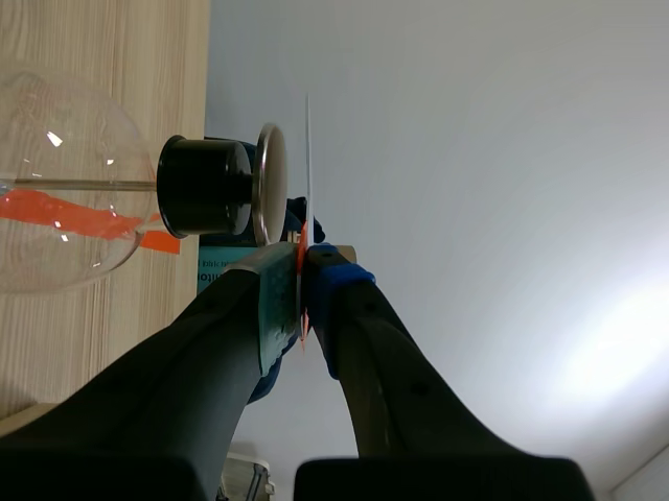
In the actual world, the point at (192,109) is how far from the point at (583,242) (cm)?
114.4 centimeters.

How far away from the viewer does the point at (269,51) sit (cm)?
90.7 centimeters.

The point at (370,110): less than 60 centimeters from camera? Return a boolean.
False

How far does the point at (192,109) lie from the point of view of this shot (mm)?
486 millimeters.

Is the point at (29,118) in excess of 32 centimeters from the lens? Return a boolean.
False

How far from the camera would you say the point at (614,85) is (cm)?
93.3 centimeters.

